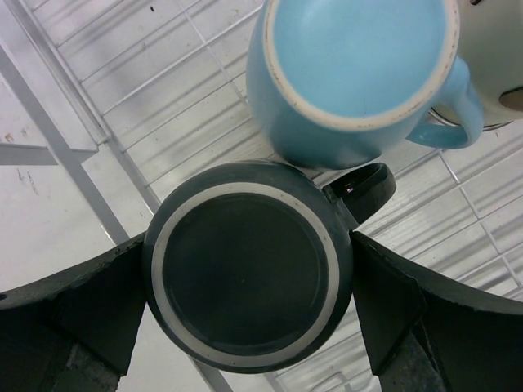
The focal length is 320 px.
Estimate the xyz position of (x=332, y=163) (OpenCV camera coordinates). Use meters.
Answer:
(0.025, -0.013, 0.122)

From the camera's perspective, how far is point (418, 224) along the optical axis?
244 mm

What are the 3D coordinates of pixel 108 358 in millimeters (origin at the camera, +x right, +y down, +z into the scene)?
(-51, 52, 103)

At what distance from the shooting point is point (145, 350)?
26.6cm

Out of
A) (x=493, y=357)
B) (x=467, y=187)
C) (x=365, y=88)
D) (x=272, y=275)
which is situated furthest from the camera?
(x=467, y=187)

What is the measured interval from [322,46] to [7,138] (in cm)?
27.9

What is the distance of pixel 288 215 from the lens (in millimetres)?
114

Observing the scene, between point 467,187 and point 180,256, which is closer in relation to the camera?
point 180,256

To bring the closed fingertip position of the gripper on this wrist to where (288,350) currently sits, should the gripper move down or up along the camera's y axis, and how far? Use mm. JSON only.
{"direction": "down", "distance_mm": 32}

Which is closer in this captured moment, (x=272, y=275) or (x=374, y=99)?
(x=374, y=99)

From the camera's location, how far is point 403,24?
0.091 metres

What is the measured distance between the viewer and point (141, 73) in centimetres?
24.5

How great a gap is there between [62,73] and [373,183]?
250 millimetres

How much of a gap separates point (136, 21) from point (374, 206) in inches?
8.83

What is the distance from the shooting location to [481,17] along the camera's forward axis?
5.09 inches

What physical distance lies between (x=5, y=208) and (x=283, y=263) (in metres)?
0.266

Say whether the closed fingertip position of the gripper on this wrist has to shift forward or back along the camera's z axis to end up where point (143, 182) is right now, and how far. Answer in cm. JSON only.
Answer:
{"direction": "forward", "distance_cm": 10.5}

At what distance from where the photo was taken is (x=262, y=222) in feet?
0.376

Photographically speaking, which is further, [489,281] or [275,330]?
[489,281]

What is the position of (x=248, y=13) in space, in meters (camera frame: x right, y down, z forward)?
(-0.014, -0.138, 0.236)

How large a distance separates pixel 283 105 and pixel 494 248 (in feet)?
0.761

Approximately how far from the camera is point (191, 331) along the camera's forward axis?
0.395 feet

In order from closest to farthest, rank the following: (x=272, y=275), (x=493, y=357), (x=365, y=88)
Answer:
(x=493, y=357) < (x=365, y=88) < (x=272, y=275)

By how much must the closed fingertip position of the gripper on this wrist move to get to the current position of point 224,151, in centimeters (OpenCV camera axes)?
(-2.5, -6.1, 9.9)

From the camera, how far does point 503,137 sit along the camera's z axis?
23.4 cm

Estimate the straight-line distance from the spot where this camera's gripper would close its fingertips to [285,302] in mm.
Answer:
37

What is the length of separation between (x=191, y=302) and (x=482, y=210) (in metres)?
0.230
